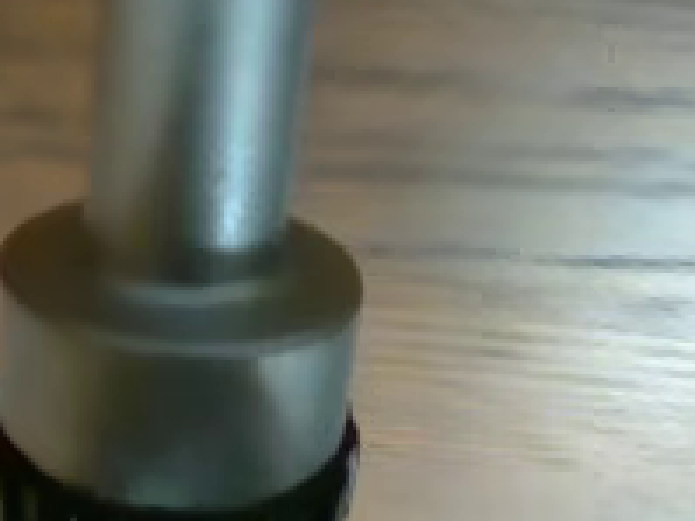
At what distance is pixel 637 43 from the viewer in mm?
119

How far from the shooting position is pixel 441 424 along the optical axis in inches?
5.88

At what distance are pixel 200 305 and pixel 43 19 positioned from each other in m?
0.055

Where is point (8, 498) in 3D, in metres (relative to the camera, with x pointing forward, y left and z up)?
(0.068, 0.021, -0.015)

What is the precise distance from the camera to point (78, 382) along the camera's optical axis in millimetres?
63

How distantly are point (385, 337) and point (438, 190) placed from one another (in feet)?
0.070

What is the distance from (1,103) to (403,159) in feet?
0.141

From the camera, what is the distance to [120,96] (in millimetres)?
62

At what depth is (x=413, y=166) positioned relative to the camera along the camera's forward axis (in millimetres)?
125

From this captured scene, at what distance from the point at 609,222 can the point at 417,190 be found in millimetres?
22

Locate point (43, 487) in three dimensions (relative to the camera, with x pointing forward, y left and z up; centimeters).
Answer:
(6.6, 1.8, -1.4)

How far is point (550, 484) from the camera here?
159mm

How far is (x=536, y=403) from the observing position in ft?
0.490

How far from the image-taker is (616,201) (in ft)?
0.430

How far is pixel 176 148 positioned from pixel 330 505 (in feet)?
0.085

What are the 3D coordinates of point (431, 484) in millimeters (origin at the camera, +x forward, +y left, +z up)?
(156, -10, -29)

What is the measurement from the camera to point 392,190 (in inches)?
4.96
